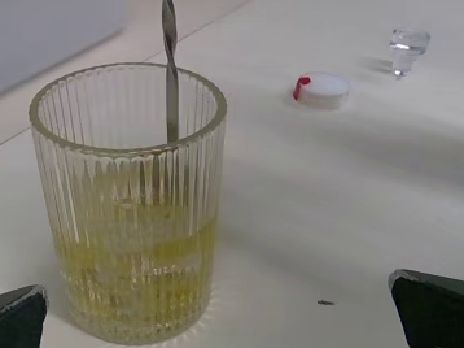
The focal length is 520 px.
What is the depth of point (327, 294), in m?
0.236
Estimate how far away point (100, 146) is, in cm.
21.6
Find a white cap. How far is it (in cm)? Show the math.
Pixel: (323, 91)
Edge pixels: (293, 90), (349, 90)
Span in pixels = 349 - 293 = 56 px
Real span ≈ 4.0 cm
Depth = focal length × real span / span in pixels = 520 × 4.0 / 56 = 37.1 cm
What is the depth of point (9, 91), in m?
0.388
